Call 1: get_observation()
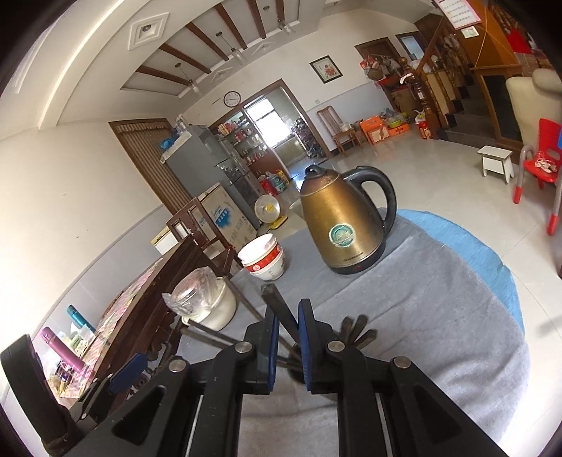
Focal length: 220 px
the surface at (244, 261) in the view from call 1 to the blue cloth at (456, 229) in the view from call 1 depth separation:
232 millimetres
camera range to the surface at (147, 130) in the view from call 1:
2469 millimetres
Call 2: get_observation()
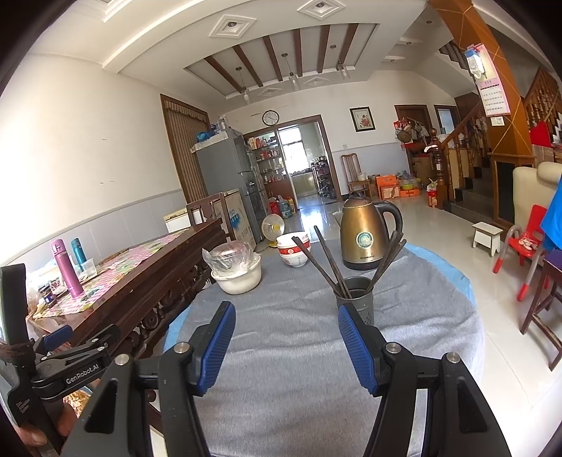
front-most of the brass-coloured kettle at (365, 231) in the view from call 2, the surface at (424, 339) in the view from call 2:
the surface at (424, 339) in the view from call 2
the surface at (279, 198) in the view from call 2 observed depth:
4441 millimetres
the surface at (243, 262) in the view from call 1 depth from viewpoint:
586 millimetres
